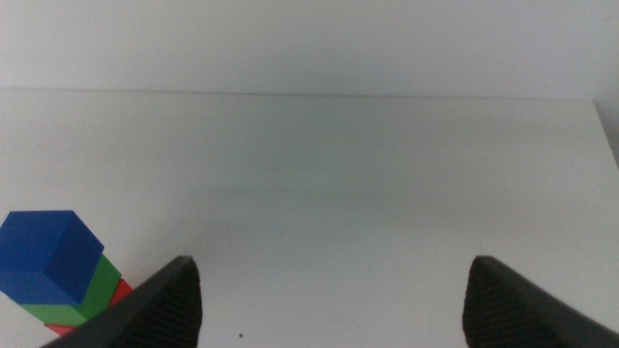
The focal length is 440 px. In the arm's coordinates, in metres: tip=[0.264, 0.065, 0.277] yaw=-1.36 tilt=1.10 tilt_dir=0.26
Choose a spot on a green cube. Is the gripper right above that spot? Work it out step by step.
Green cube: at (61, 314)
Spot straight below the gripper: below the image
Gap right in the image ≈ -0.220 m
Gap up in the image ≈ 0.092 m
Image right, in the arm's axes = (cos(yaw), sin(yaw)) = (cos(-1.36), sin(-1.36)) = (0.209, -0.978)
Image up, in the arm's axes = (-sin(yaw), cos(yaw)) = (0.978, 0.209)
Move = gap right * image right + gap up * image up = -0.220 * (0.209, -0.978) + 0.092 * (0.978, 0.209) = (0.044, 0.234) m
Goal = tip + move = (0.264, 0.065) + (0.044, 0.234) = (0.308, 0.299) m
Length of the move = sqrt(0.044^2 + 0.234^2) = 0.238 m
Lined up (within 0.02 m)? 0.238 >= 0.02, so no
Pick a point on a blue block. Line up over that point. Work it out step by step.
Blue block: at (50, 246)
Spot straight below the gripper: below the image
Gap right in the image ≈ -0.197 m
Gap up in the image ≈ 0.109 m
Image right, in the arm's axes = (cos(yaw), sin(yaw)) = (cos(-1.36), sin(-1.36)) = (0.209, -0.978)
Image up, in the arm's axes = (-sin(yaw), cos(yaw)) = (0.978, 0.209)
Move = gap right * image right + gap up * image up = -0.197 * (0.209, -0.978) + 0.109 * (0.978, 0.209) = (0.065, 0.215) m
Goal = tip + move = (0.264, 0.065) + (0.065, 0.215) = (0.329, 0.280) m
Length of the move = sqrt(0.065^2 + 0.215^2) = 0.225 m
Lined up before the move (within 0.02 m)? 0.225 >= 0.02, so no
